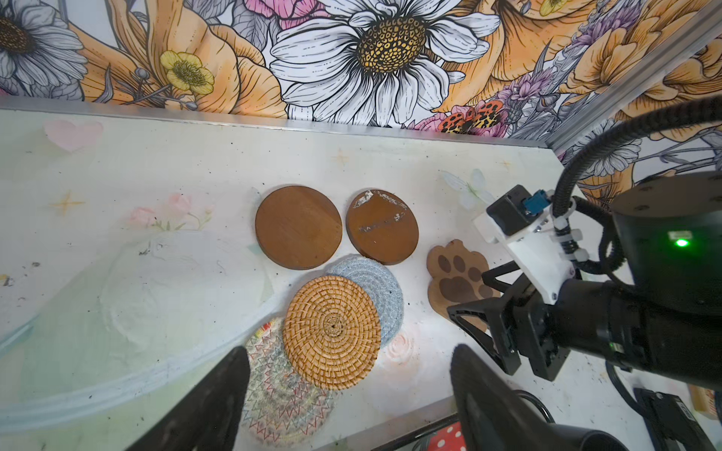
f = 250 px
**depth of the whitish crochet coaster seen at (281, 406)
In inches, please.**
Estimated at 9.3 inches.

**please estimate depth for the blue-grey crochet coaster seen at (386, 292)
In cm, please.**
Approximately 32.0 centimetres.

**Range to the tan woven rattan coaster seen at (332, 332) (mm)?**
It's 271 millimetres away.

